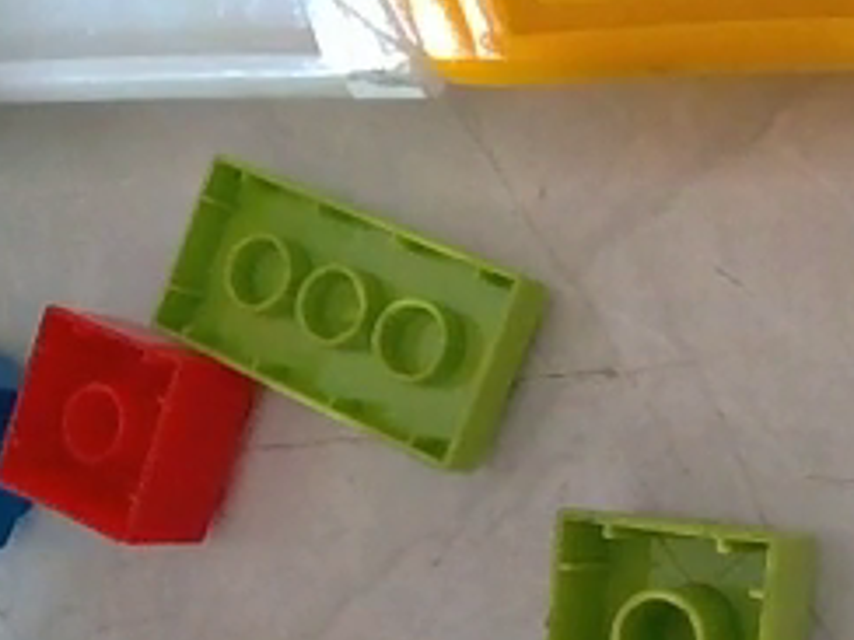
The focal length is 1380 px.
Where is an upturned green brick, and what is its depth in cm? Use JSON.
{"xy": [677, 638], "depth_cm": 19.1}
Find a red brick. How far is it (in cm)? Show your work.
Position in the image: (127, 424)
Endpoints: (19, 401), (237, 467)
Size in the image = √((237 - 19)² + (467 - 401)²) = 228 px
Actual size ≈ 3.7 cm
Distance = focal length · actual size / size in the image = 1380 · 3.7 / 228 = 22.4 cm
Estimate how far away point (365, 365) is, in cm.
22.2
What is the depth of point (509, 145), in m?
0.224
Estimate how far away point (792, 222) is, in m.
0.203
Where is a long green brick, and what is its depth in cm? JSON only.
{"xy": [351, 313], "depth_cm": 22.3}
